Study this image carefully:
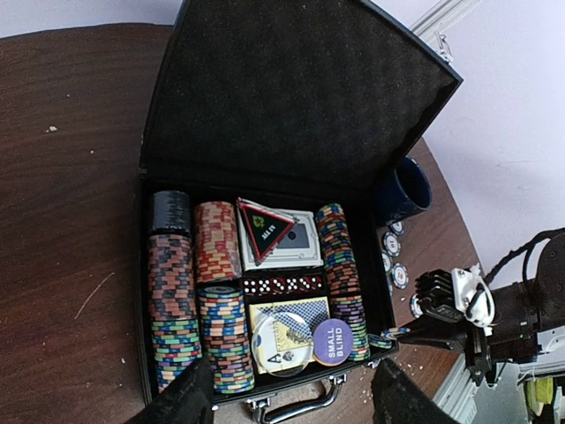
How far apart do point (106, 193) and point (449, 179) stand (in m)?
0.752

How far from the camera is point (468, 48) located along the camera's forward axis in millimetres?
569

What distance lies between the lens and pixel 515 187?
0.577 metres

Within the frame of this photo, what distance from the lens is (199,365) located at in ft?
0.278

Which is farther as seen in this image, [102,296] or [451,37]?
[451,37]

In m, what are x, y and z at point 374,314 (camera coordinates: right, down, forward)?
(0.108, 0.121, 0.358)

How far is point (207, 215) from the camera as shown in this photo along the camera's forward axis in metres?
0.255

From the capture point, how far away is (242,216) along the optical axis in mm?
287

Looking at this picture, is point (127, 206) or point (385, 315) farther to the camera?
point (385, 315)

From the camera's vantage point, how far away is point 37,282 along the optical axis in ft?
0.605

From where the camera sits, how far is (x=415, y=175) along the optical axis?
42.5cm

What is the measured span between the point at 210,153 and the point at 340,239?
16.8 centimetres

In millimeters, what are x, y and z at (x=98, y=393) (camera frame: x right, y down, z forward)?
(-159, 143, 182)

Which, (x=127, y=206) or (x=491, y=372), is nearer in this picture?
(x=127, y=206)

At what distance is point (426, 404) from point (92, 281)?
10.12 inches

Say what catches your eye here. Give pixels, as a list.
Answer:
- dark blue cup (406, 189)

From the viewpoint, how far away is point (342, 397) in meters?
0.305

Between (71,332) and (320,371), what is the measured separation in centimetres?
22.9
